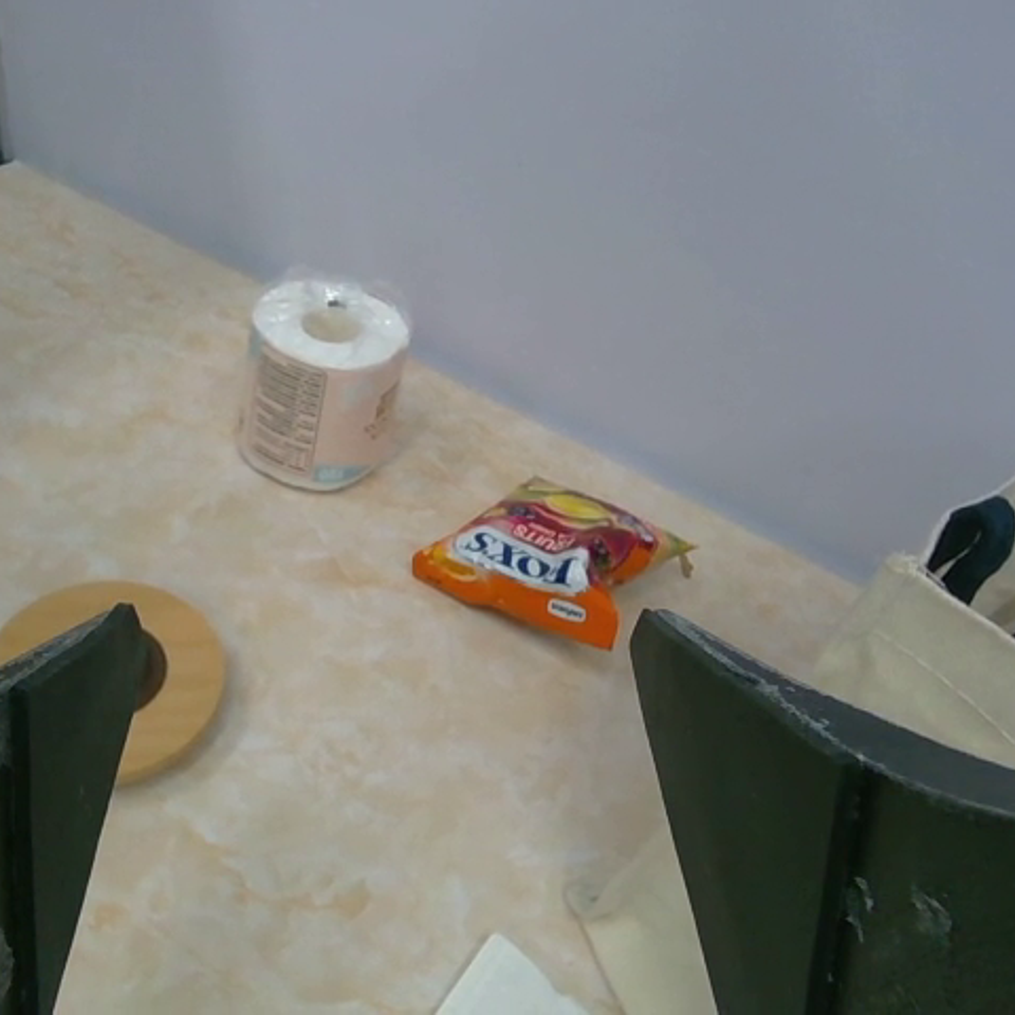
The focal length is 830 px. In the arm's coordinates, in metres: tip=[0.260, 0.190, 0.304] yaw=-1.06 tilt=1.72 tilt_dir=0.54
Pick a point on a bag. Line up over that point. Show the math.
Bag: at (961, 646)
Spot straight below the gripper: below the image
Error right in the image ≈ 0.180 m
Error up in the image ≈ 0.058 m
Image right, in the arm's axes = (cos(yaw), sin(yaw)) = (cos(-1.06), sin(-1.06)) = (0.489, -0.872)
Image up, in the arm's axes = (-sin(yaw), cos(yaw)) = (0.872, 0.489)
Move = error right · image right + error up · image up = 0.180 · (0.489, -0.872) + 0.058 · (0.872, 0.489) = (0.139, -0.129) m
New position = tip + move = (0.260, 0.190) + (0.139, -0.129) = (0.399, 0.061) m
Length of the move = √(0.139² + (-0.129)²) = 0.190 m
Already lined up (within 0.02 m)? 0.190 ≥ 0.02, so no
